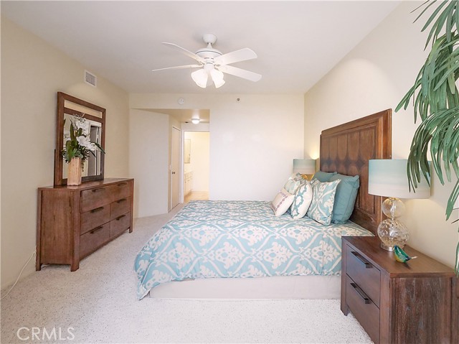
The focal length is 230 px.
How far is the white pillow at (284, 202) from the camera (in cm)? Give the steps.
Edges: (290, 193), (275, 215)
Real size ≈ 30.7 cm
Apparent size = sqrt((290 - 275)^2 + (215 - 193)^2) = 27 px
Distance from the camera = focal length * real size / apparent size = 230 * 30.7 / 27 = 261.5 cm
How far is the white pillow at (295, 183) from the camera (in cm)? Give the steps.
Edges: (300, 174), (286, 191)
Real size ≈ 28.2 cm
Apparent size = sqrt((300 - 286)^2 + (191 - 174)^2) = 22 px
Distance from the camera = focal length * real size / apparent size = 230 * 28.2 / 22 = 294.8 cm
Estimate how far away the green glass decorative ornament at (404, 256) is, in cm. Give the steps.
Edges: (394, 246), (415, 258)
Real size ≈ 15.7 cm
Apparent size = sqrt((415 - 394)^2 + (258 - 246)^2) = 24 px
Distance from the camera = focal length * real size / apparent size = 230 * 15.7 / 24 = 150.5 cm
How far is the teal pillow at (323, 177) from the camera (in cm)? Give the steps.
Edges: (315, 172), (336, 174)
Real size ≈ 28.4 cm
Apparent size = sqrt((336 - 315)^2 + (174 - 172)^2) = 21 px
Distance from the camera = focal length * real size / apparent size = 230 * 28.4 / 21 = 311.0 cm
